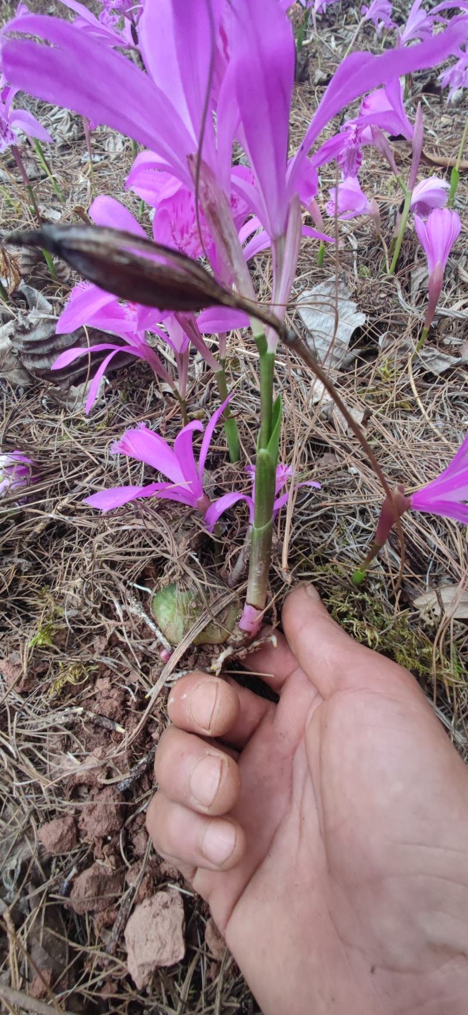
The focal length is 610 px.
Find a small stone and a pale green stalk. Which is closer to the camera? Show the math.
Small stone: pixel (154, 936), depth: about 24.9 cm
Pale green stalk: pixel (264, 479), depth: about 21.1 cm
Compare the depths: 21.1 < 24.9
Closer: pale green stalk
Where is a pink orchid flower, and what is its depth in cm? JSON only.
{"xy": [127, 319], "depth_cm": 24.3}
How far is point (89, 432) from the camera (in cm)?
36.5
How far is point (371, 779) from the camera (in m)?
0.23
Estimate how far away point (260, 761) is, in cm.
27.2
